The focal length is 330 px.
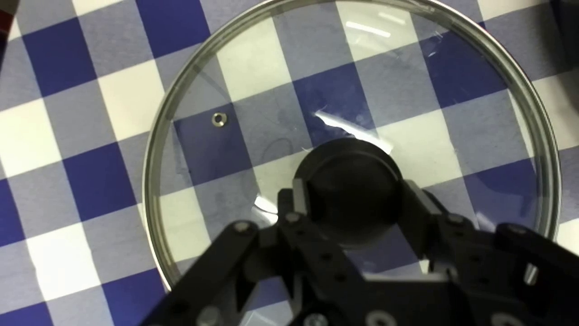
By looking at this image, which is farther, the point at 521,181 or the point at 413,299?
the point at 521,181

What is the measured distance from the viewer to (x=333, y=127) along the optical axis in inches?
8.12

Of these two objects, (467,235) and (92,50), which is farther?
(92,50)

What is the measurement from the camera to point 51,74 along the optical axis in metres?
0.220

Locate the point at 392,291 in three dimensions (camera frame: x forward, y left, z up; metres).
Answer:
(0.091, -0.028, -0.035)

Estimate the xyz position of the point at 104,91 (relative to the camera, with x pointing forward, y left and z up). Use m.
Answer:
(0.218, 0.121, 0.048)

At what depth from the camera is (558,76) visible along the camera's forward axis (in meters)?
0.197

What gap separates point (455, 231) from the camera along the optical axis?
0.120 meters

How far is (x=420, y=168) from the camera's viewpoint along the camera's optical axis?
0.203 m

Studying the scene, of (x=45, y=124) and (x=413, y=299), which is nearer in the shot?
(x=413, y=299)

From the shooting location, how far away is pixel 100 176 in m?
0.219

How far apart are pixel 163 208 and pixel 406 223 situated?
14.9 centimetres

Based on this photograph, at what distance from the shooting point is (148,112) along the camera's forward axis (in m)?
0.216

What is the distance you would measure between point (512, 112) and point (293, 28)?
141 mm

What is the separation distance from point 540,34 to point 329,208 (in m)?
0.168

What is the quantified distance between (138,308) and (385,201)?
177 mm

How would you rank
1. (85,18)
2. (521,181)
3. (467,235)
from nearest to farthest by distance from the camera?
(467,235) → (521,181) → (85,18)

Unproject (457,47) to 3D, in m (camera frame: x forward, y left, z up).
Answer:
(0.198, -0.100, 0.070)

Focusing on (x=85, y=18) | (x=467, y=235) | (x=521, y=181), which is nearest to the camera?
(x=467, y=235)

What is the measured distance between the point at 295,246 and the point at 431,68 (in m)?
0.151

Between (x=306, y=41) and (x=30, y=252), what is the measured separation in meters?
0.230

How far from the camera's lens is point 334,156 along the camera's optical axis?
0.159 m

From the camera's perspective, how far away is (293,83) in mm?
208
